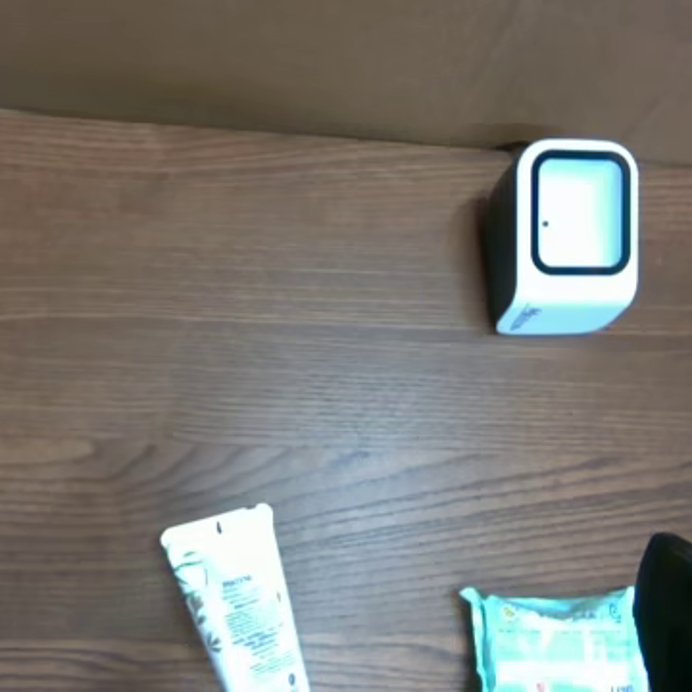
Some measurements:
How far the fingers are from the green packet?
38.7 cm
Align with the tube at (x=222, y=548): left or right?
Left
What's the along-axis gap between the gripper tips and the tube?
21.8 cm
